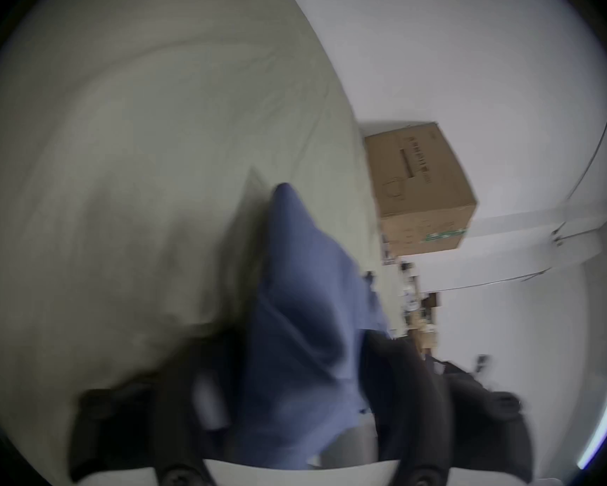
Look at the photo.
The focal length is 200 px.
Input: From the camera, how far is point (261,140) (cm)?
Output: Approximately 13.3 cm.
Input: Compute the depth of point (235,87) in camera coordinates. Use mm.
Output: Point (235,87) sits about 109 mm away.
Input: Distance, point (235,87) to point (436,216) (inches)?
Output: Around 37.2 in.
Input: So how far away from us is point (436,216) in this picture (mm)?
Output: Point (436,216) sits about 787 mm away.
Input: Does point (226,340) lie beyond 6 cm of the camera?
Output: Yep.
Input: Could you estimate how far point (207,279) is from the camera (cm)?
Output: The depth is 8.3 cm.
